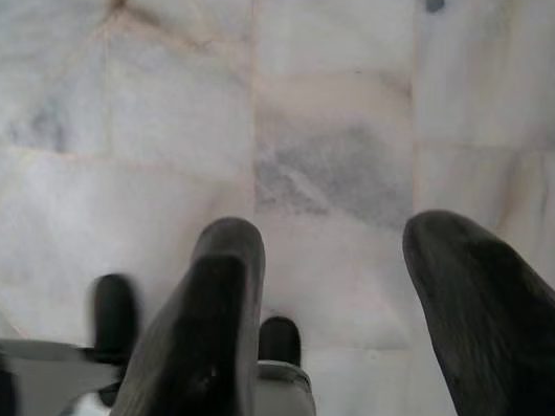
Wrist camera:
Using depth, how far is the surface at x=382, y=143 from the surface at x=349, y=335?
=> 30.6 centimeters
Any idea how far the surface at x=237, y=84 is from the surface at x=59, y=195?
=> 33.5 centimeters
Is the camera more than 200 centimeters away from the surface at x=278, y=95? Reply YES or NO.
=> NO
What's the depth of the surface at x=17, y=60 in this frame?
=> 69.9 centimeters
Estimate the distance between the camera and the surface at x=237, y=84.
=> 68.8 centimeters
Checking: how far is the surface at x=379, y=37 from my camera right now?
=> 69.3 centimeters
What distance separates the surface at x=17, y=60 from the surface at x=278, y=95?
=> 43.0 centimeters
